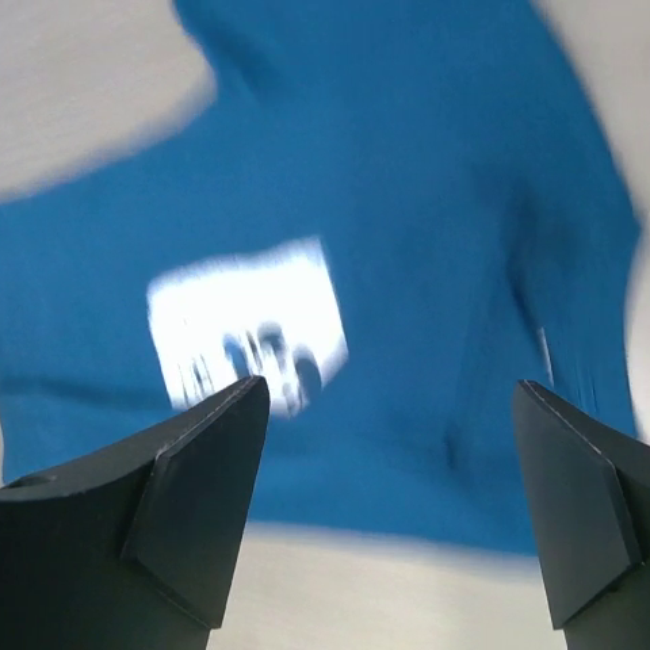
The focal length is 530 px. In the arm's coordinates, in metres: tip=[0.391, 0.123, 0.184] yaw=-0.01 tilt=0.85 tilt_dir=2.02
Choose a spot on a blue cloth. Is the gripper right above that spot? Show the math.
Blue cloth: at (401, 179)
Spot straight below the gripper: (525, 322)
Gap right in the picture: about -0.076 m
Gap up in the picture: about 0.081 m
Picture right, in the arm's axes = (cos(yaw), sin(yaw)) = (cos(-0.01), sin(-0.01)) = (1.000, -0.010)
Picture up, in the arm's axes = (-sin(yaw), cos(yaw)) = (0.010, 1.000)
Move = gap right * picture right + gap up * picture up = -0.076 * (1.000, -0.010) + 0.081 * (0.010, 1.000) = (-0.075, 0.082) m
Target = tip + move = (0.391, 0.123) + (-0.075, 0.082) = (0.316, 0.205) m
Length of the move = sqrt((-0.075)^2 + 0.082^2) = 0.111 m
Lined up (within 0.02 m)? 0.111 >= 0.02, so no
